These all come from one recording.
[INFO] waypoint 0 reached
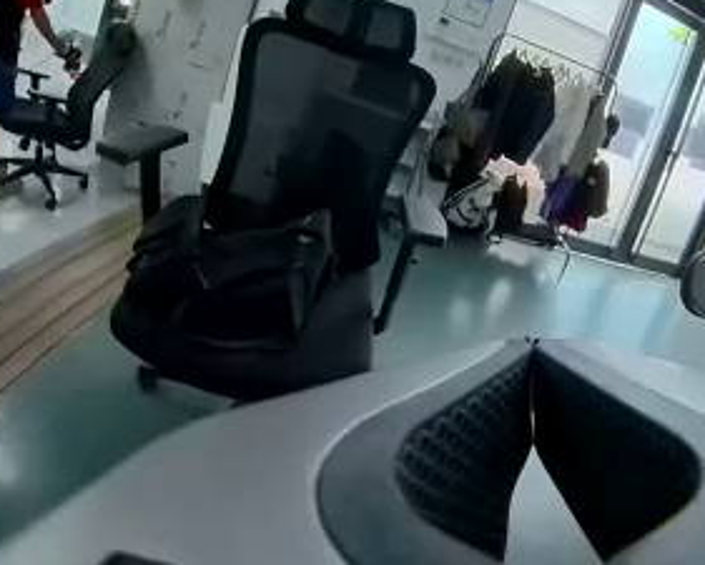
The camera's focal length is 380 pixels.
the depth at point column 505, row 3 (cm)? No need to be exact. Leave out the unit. 201
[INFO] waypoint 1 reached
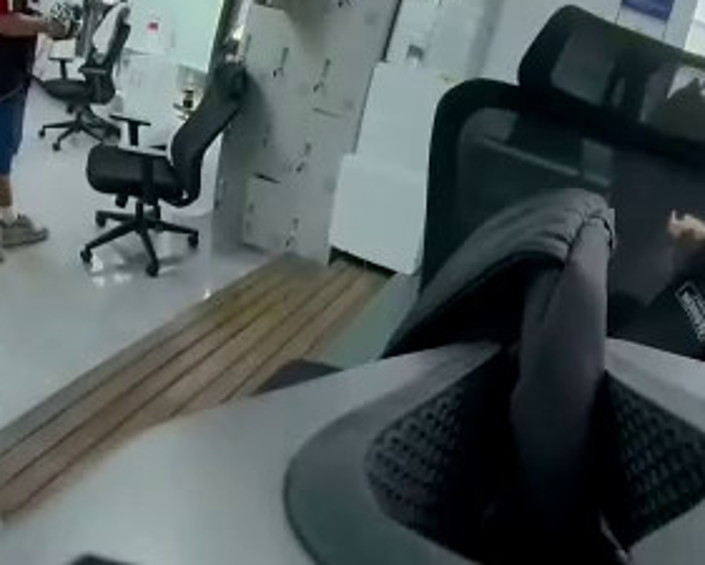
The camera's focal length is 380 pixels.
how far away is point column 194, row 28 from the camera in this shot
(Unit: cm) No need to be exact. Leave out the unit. 295
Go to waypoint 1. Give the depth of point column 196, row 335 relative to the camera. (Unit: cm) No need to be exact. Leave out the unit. 177
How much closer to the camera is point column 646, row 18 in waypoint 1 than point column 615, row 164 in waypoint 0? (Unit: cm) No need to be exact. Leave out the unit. 130
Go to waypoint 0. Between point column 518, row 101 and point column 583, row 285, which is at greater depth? point column 583, row 285
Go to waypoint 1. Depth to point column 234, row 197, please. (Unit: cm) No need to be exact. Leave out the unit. 245
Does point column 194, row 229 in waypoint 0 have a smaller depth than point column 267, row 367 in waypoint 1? Yep
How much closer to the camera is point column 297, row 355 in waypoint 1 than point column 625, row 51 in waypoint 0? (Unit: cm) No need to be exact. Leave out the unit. 47
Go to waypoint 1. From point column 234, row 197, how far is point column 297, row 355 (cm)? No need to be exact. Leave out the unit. 123
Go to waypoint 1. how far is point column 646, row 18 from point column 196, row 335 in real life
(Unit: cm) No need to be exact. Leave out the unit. 274
